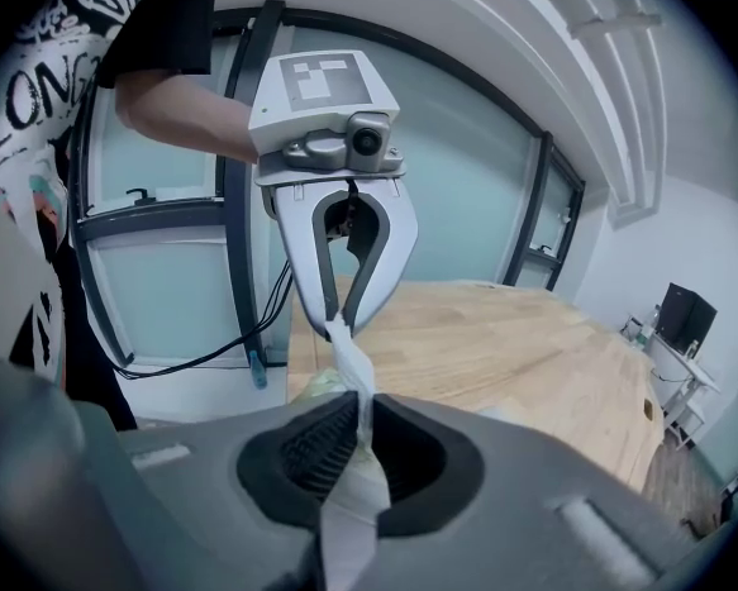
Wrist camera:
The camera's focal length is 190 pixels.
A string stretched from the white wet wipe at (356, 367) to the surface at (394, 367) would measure 16.6 centimetres.
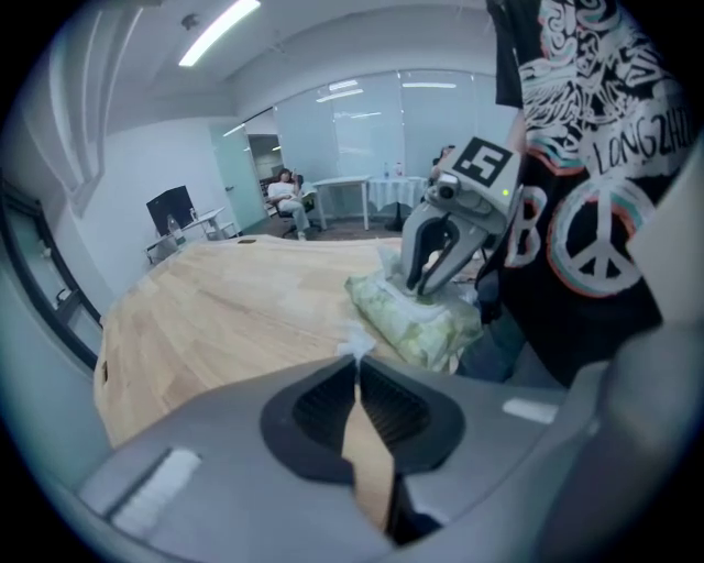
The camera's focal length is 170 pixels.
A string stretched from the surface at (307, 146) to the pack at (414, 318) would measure 350.7 centimetres.
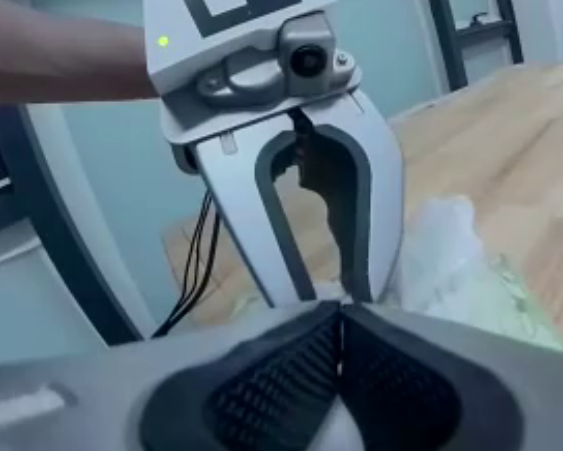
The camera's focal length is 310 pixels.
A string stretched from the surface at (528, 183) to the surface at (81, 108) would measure 97.9 centimetres.
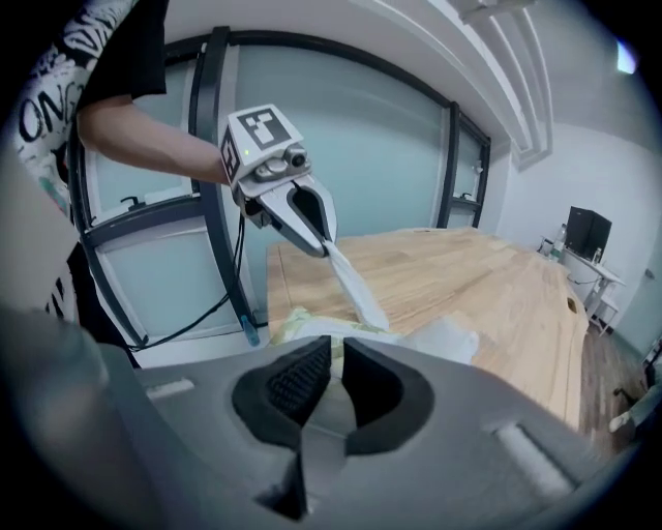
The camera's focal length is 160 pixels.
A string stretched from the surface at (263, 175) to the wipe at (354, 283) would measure 16.5 centimetres.
